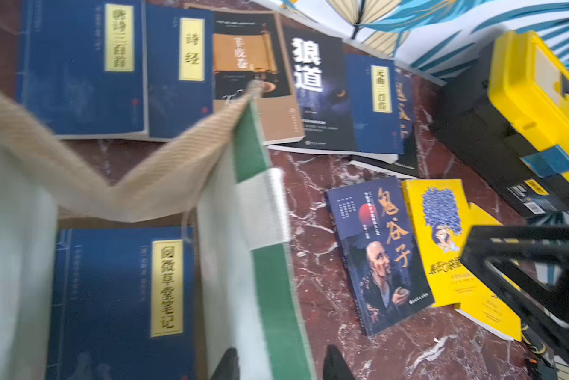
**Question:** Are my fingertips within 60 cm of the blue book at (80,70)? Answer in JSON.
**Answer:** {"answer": true}

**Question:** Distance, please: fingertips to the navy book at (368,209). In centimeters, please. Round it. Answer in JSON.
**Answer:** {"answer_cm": 40}

